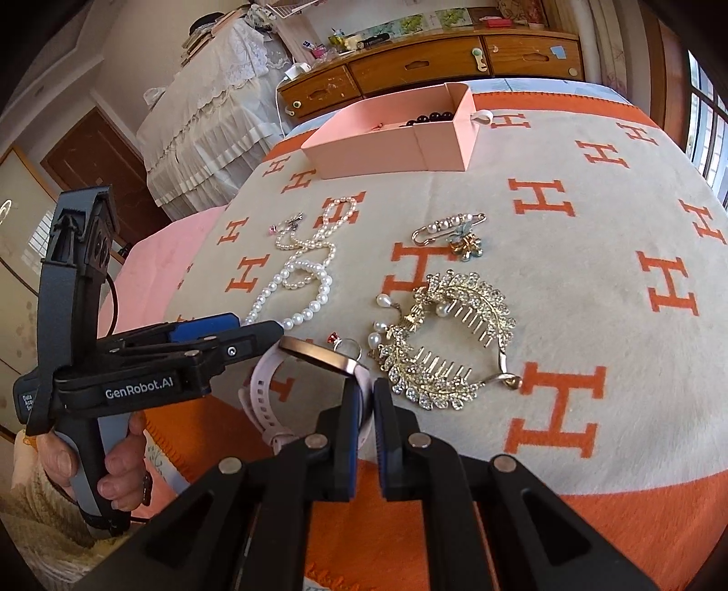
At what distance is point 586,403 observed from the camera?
0.095m

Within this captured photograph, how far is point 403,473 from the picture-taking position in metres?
0.066

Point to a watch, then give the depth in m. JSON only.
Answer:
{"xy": [318, 357], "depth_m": 0.122}

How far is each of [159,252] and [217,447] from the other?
111.2 cm

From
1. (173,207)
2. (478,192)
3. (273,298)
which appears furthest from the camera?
(173,207)

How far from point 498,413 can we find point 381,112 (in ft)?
1.199

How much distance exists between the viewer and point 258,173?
413 mm

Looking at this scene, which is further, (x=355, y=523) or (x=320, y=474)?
(x=355, y=523)

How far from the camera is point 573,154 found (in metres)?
0.168

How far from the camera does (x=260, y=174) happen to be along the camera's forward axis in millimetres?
406

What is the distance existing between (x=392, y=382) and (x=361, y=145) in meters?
0.212

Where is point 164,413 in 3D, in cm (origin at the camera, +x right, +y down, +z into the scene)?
(-20.1, 10.0, 21.2)

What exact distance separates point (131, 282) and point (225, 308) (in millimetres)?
1236

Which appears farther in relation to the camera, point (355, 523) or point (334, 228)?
point (334, 228)

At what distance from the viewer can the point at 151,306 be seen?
27.13 inches

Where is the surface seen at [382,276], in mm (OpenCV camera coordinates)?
(11, -25, 183)

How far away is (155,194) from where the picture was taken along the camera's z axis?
1.647m

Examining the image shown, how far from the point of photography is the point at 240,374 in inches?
7.60
